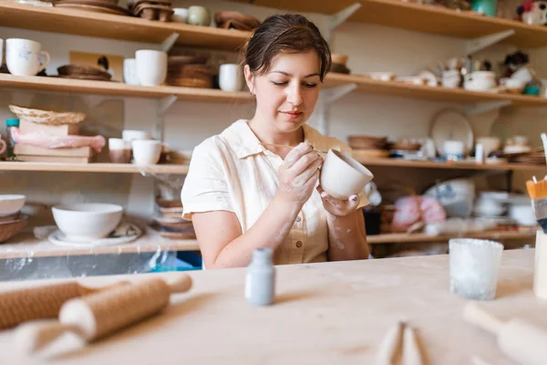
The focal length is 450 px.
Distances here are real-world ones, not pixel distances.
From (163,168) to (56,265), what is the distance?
630 millimetres

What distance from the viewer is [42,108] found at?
2.12 metres

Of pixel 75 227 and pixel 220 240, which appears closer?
pixel 220 240

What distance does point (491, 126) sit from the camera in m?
3.15

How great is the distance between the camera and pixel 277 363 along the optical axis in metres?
0.50

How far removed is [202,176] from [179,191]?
957 millimetres

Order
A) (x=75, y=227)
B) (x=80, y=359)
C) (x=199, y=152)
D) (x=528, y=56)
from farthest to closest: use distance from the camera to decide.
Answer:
(x=528, y=56)
(x=75, y=227)
(x=199, y=152)
(x=80, y=359)

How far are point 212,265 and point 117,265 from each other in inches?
42.4

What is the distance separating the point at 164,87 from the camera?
1996mm

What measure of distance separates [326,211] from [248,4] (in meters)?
1.65

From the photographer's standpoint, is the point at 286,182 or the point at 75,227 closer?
the point at 286,182

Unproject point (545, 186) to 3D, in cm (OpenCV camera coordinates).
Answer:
(46, 1, 76)

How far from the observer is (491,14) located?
2738 millimetres

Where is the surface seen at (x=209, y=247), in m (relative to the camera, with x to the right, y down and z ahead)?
(-0.17, 0.17, 1.18)

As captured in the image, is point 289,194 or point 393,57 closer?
point 289,194

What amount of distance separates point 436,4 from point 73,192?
2.29 metres

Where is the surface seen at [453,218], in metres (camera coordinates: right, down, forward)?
(1.05, 0.21, 2.63)

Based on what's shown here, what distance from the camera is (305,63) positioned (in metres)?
1.21

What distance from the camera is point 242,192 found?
1.28m

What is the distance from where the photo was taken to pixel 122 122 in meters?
2.27

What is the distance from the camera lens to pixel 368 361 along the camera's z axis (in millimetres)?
524

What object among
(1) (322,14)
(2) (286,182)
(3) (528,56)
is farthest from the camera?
(3) (528,56)

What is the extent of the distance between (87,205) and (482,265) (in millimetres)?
1846
